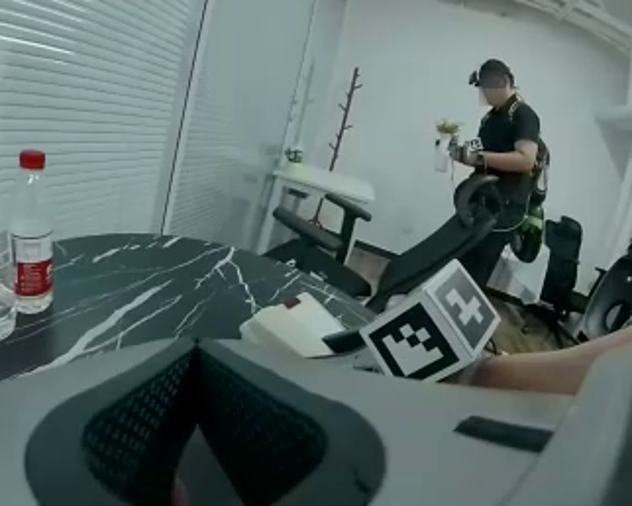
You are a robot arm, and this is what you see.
nearest pick (the point at (305,340), the point at (387,93)) ... point at (305,340)
nearest pick (the point at (116,61), the point at (338,181)) ... point at (116,61)
nearest pick (the point at (401,206), the point at (201,179)) ... point at (201,179)
the point at (187,312) z distance from camera (cm) ... 45
the point at (116,61) to the point at (338,181) dist (cm) ... 157
